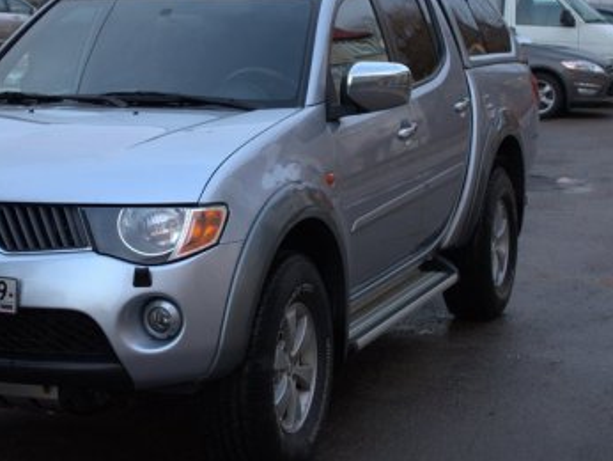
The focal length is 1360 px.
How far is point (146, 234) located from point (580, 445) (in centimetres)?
209

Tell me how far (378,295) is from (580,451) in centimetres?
109

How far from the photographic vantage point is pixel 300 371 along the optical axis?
5.01 metres

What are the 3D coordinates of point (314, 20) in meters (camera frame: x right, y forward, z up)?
(0.03, 5.67, 0.87)

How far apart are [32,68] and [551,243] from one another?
5241 mm

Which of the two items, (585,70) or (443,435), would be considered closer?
(443,435)

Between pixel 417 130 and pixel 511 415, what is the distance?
4.43 feet

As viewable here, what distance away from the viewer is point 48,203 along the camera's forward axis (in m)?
4.37

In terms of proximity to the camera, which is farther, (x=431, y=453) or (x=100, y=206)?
(x=431, y=453)

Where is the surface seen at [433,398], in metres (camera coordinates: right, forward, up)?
(0.56, 6.12, -0.74)

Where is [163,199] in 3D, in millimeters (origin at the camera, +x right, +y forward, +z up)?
(-458, 4361, 100)

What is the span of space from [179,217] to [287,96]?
1.16m

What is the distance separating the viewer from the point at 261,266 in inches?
178

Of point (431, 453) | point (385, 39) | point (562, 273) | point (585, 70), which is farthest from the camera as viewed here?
point (585, 70)

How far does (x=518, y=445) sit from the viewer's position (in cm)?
543

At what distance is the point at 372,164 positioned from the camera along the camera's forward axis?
5.68m

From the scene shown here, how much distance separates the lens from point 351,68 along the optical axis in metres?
5.41

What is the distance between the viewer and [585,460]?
525cm

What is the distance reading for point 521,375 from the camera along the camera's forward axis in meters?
6.50

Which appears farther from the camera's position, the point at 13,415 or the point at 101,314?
the point at 13,415

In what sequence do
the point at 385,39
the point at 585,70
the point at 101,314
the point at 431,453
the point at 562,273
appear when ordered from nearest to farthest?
the point at 101,314 → the point at 431,453 → the point at 385,39 → the point at 562,273 → the point at 585,70

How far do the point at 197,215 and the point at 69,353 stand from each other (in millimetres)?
605

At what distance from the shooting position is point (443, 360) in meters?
6.76
